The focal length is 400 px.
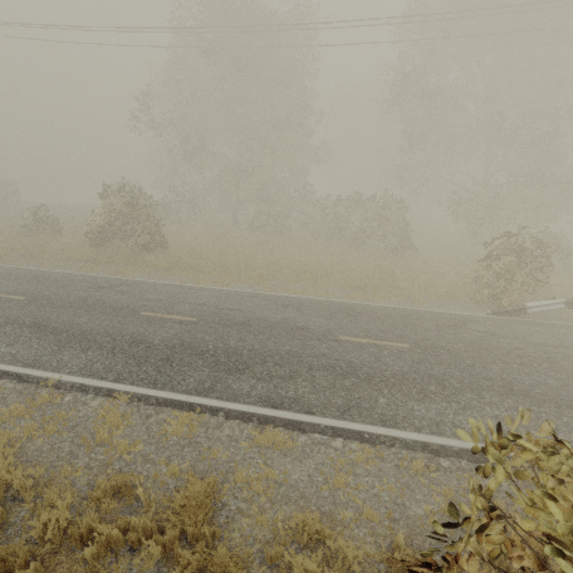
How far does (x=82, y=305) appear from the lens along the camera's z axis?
474 inches

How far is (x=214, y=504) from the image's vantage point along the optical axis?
224 inches

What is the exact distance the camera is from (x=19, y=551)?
4.82 metres

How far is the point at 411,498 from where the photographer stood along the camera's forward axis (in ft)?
19.9

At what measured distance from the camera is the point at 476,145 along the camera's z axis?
24160mm

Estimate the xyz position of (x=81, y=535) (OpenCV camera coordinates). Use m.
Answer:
(-2.52, 3.04, 4.86)

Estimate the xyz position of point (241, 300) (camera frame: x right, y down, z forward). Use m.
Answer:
(-1.53, 0.48, 13.48)

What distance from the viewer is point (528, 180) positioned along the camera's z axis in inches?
860

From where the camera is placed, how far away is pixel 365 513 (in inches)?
221

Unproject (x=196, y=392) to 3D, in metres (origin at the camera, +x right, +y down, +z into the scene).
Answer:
(-1.82, 2.13, 8.06)

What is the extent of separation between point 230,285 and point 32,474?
10.7 meters

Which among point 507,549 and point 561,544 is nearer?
point 561,544

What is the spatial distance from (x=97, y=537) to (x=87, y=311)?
819cm

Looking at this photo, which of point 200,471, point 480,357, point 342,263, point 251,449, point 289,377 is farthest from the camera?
point 342,263

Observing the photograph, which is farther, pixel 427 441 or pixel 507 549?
pixel 427 441

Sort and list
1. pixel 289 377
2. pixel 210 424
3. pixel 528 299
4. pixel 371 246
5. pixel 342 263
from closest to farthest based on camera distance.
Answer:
pixel 210 424 → pixel 289 377 → pixel 528 299 → pixel 342 263 → pixel 371 246

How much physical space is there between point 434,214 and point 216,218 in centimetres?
2409

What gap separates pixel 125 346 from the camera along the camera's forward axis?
970 cm

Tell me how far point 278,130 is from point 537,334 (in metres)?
19.3

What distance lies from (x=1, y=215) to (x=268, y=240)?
21.7 metres

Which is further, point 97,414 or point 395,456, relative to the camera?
point 97,414

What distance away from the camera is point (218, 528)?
5083mm

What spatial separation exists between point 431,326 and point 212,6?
20.7 m
